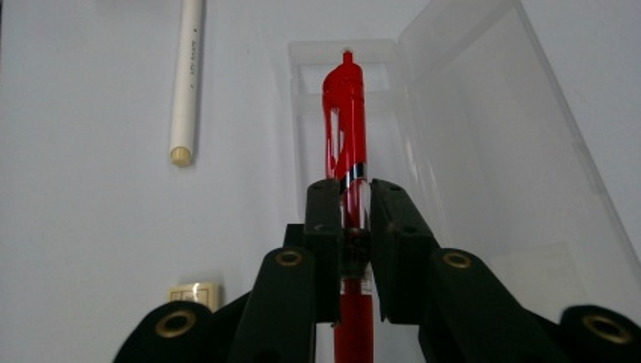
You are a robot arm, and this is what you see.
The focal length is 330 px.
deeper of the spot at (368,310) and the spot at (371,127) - the spot at (371,127)
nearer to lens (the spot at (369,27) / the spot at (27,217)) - the spot at (27,217)
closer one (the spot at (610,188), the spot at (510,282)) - the spot at (510,282)
